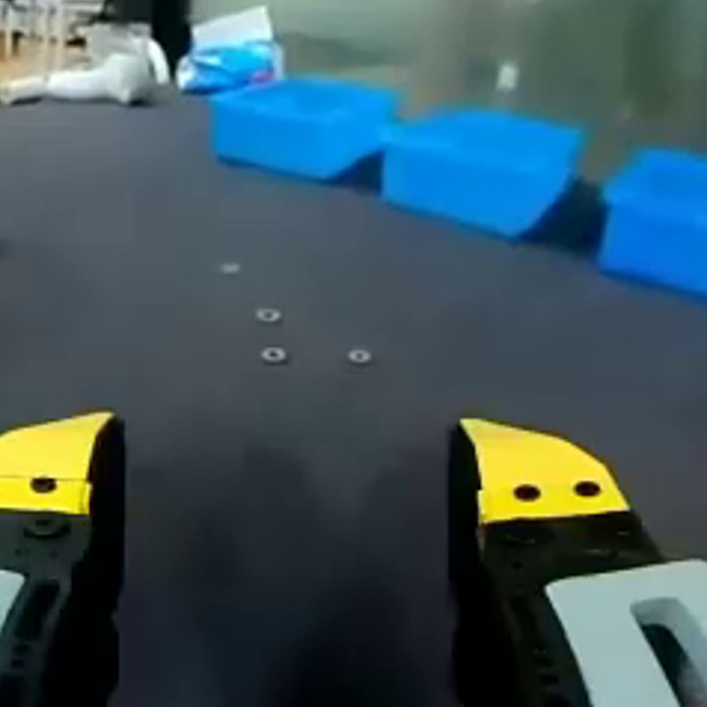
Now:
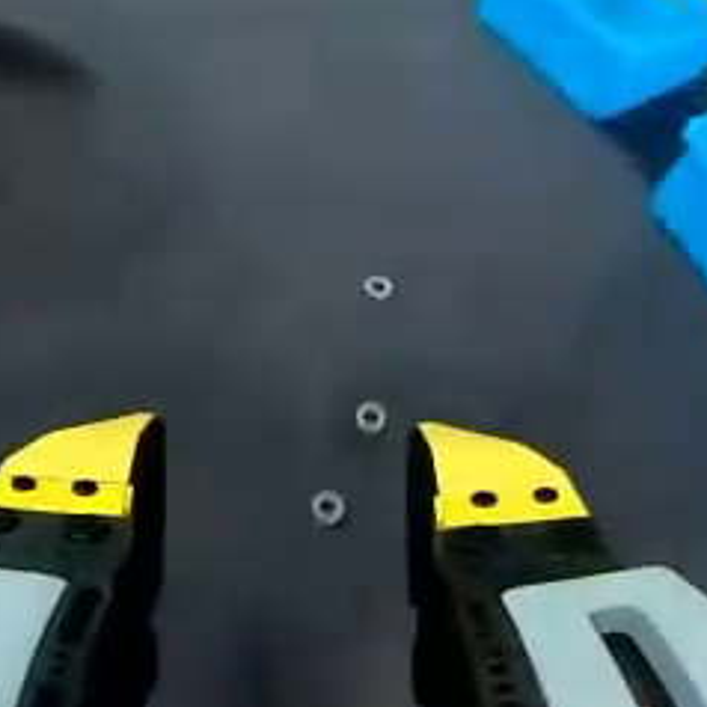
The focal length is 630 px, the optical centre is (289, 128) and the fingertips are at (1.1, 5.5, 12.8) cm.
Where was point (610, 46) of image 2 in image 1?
[313, 122]
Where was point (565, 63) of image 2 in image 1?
[287, 152]
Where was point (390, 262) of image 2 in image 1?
[258, 299]
